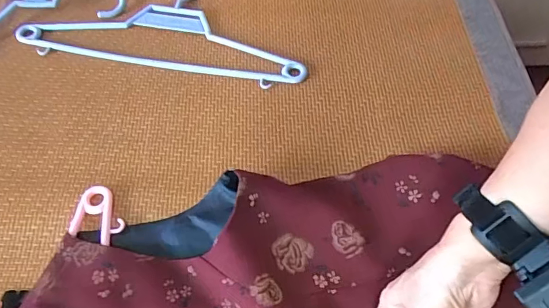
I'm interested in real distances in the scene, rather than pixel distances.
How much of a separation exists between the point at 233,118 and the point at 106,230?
0.674 feet

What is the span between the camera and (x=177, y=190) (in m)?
0.520

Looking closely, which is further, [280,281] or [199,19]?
[199,19]

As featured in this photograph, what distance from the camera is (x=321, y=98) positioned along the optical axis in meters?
0.595

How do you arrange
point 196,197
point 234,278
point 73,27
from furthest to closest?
1. point 73,27
2. point 196,197
3. point 234,278

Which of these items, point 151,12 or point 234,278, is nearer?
point 234,278

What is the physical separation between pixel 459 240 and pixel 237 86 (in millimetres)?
357

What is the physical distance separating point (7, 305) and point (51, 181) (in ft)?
0.477

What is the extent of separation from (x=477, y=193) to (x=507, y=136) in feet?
0.798

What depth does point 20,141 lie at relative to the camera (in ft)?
1.798

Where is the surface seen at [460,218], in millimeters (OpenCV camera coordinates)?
(143, 50, 356)

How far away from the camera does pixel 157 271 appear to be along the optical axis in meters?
0.461

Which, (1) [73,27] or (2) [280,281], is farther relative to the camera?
(1) [73,27]

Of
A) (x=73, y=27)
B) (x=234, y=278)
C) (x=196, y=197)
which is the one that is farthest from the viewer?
(x=73, y=27)

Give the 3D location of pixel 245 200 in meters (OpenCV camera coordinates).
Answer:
(-0.030, 0.048, 0.466)

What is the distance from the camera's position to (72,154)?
54.4 centimetres

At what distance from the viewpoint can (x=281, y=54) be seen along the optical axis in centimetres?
63.1

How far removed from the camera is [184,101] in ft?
1.950

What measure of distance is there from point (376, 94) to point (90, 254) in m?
0.397

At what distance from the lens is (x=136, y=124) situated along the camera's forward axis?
22.54 inches

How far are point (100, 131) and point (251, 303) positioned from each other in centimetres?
30.0

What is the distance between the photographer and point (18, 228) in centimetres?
49.2

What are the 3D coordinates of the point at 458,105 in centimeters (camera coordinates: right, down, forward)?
(23.5, -6.3, 58.4)
